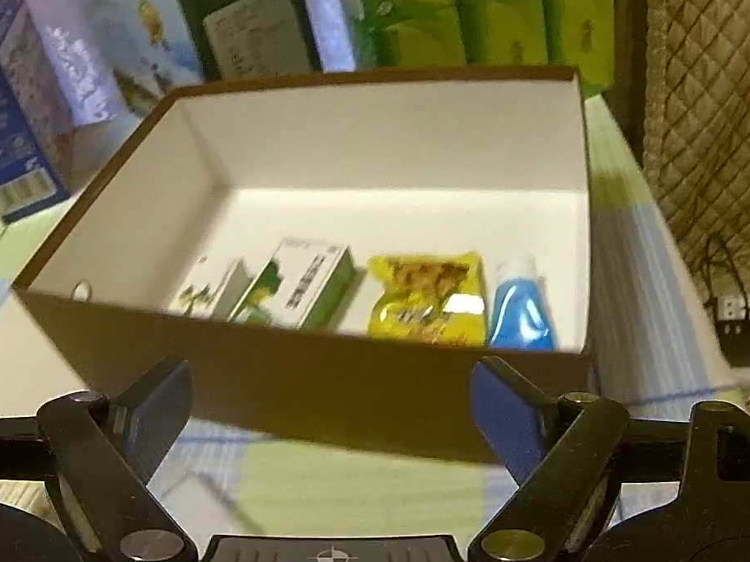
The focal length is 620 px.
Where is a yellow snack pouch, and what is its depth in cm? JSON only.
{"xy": [424, 297], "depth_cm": 40.8}
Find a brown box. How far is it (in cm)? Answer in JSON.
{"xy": [299, 378], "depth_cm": 30.9}
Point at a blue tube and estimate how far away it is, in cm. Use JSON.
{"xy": [517, 313], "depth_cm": 37.6}
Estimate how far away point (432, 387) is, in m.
0.28
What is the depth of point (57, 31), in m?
1.55
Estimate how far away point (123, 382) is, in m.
0.39
